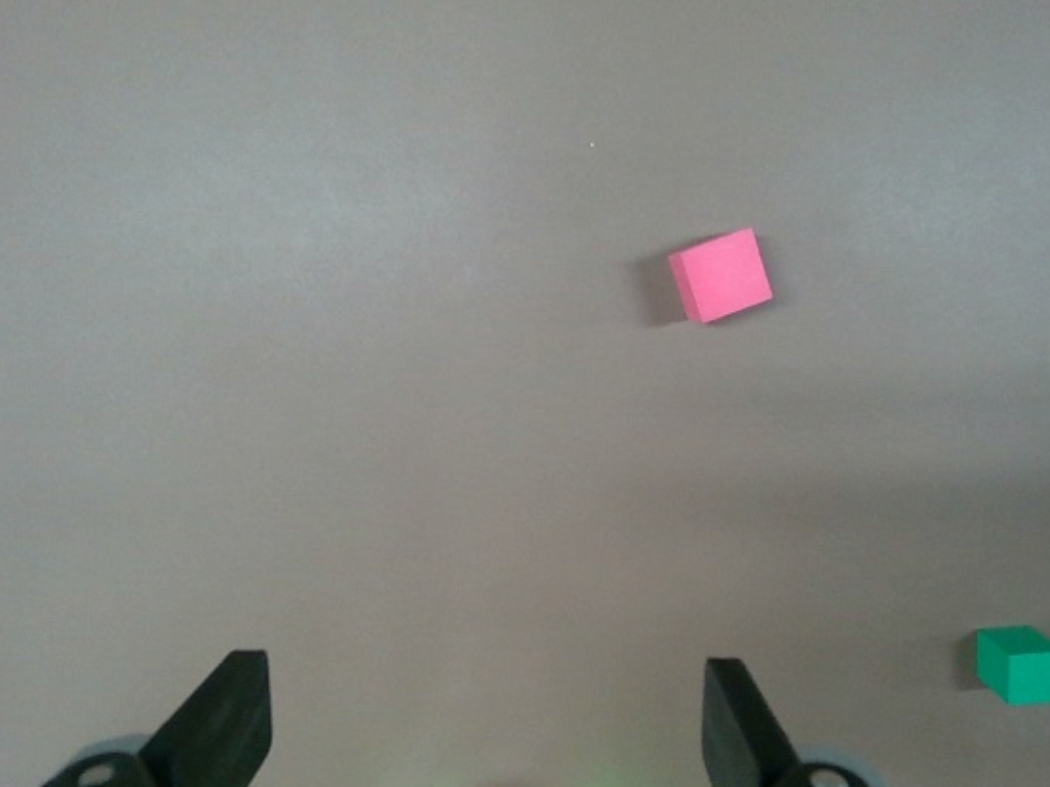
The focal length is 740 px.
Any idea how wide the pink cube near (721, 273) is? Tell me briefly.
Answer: Just about 6.8 cm.
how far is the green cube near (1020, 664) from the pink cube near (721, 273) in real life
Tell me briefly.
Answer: Somewhere around 43.9 cm.
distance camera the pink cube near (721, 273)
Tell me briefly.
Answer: The camera is 58.3 cm from the pink cube near (721, 273).
